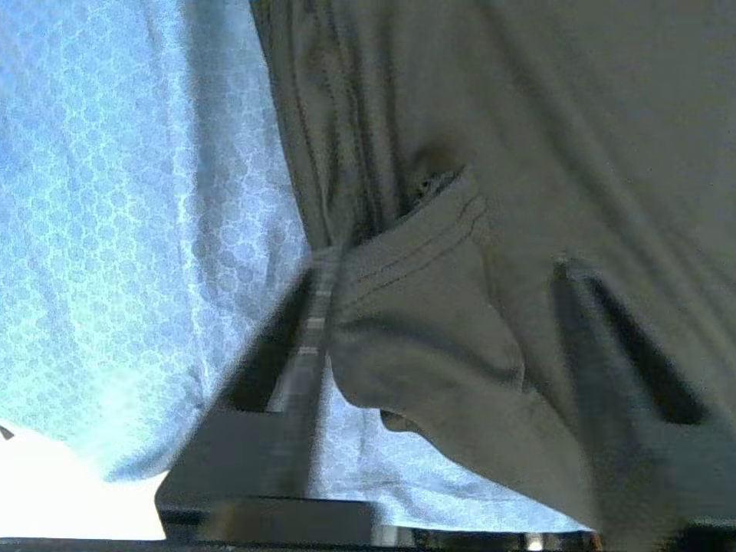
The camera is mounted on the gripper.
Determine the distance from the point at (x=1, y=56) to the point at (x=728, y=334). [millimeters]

325 millimeters

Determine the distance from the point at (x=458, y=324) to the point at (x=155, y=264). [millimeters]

123 millimeters

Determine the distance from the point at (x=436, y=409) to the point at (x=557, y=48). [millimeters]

152 millimeters

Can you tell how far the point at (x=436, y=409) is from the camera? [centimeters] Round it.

21 centimeters

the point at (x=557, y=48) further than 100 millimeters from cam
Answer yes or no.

yes

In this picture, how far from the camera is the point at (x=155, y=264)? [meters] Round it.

0.20 meters

